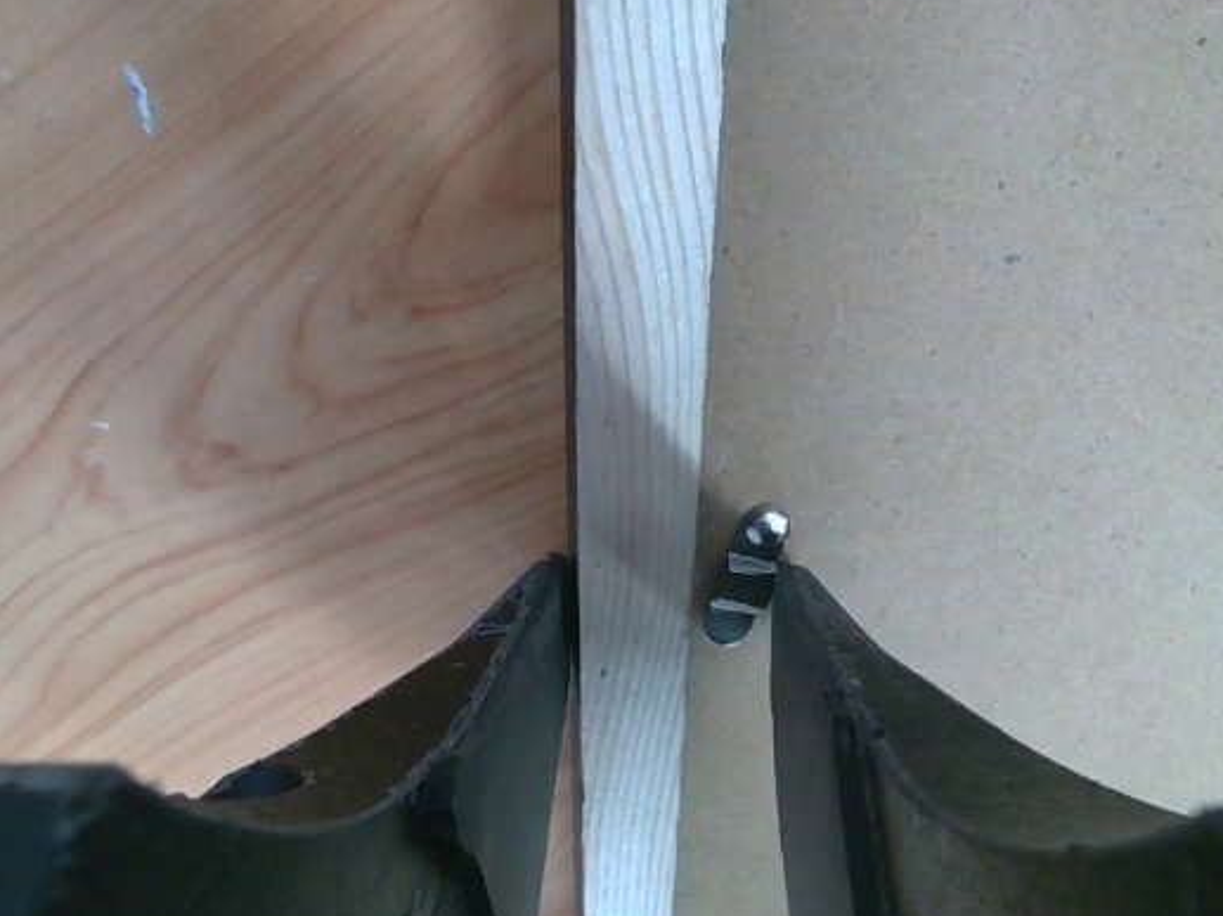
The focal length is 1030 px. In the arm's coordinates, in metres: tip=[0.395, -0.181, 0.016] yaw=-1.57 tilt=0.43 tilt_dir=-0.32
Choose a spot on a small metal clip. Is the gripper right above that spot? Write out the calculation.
Small metal clip: pixel (743, 585)
Going straight down, the gripper lands at: (666, 583)
Gap right in the picture ~ 0.012 m
Gap up in the picture ~ -0.003 m
Picture right, in the arm's axes = (cos(yaw), sin(yaw)) = (cos(-1.57), sin(-1.57)) = (0.001, -1.000)
Picture up, in the arm's axes = (-sin(yaw), cos(yaw)) = (1.000, 0.001)
Move = gap right * picture right + gap up * picture up = 0.012 * (0.001, -1.000) + (-0.003) * (1.000, 0.001) = (-0.003, -0.012) m
Target = tip + move = (0.395, -0.181) + (-0.003, -0.012) = (0.392, -0.193) m
Length of the move = sqrt((-0.003)**2 + (-0.012)**2) = 0.012 m
Lined up (within 0.02 m)? 0.012 < 0.02, so yes
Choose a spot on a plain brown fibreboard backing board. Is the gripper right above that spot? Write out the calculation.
Plain brown fibreboard backing board: pixel (1183, 396)
Going straight down, the gripper lands at: (666, 583)
Gap right in the picture ~ 0.077 m
Gap up in the picture ~ 0.025 m
Picture right, in the arm's axes = (cos(yaw), sin(yaw)) = (cos(-1.57), sin(-1.57)) = (0.001, -1.000)
Picture up, in the arm's axes = (-sin(yaw), cos(yaw)) = (1.000, 0.001)
Move = gap right * picture right + gap up * picture up = 0.077 * (0.001, -1.000) + 0.025 * (1.000, 0.001) = (0.025, -0.077) m
Target = tip + move = (0.395, -0.181) + (0.025, -0.077) = (0.420, -0.258) m
Length of the move = sqrt(0.025**2 + (-0.077)**2) = 0.081 m
Lined up (within 0.02 m)? 0.081 >= 0.02, so no
